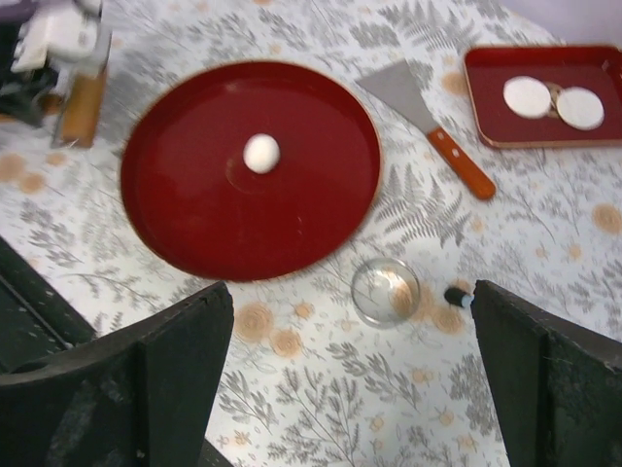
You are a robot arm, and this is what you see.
Find the depth of point [305, 351]. [cm] 43.3
camera to point [37, 25] distance pls
[cm] 37.9
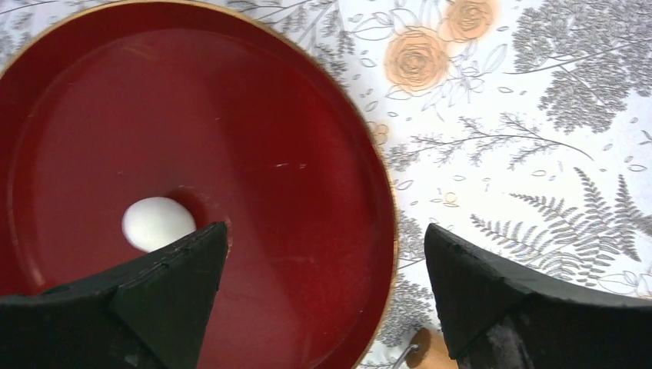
Find the depth of point [435, 286]. [cm] 13.1
camera to point [374, 144] distance pls
[cm] 20.0
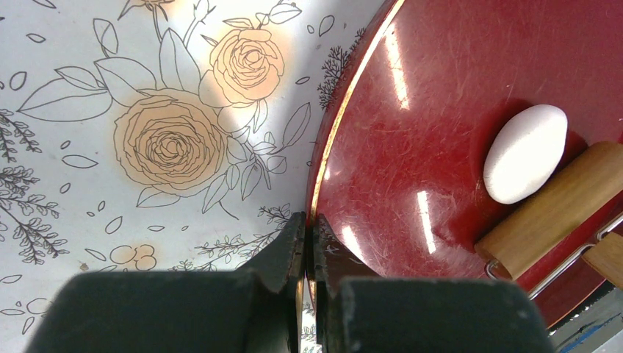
Find the depth of point [149, 200]. [cm] 12.5
camera to point [106, 13] distance pls
[cm] 9.6
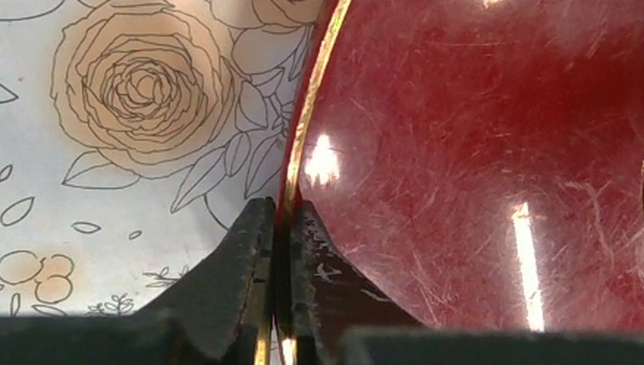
Find the depth of point [44, 161]. [cm] 13.0
camera to point [247, 229] distance pls
[cm] 11.9
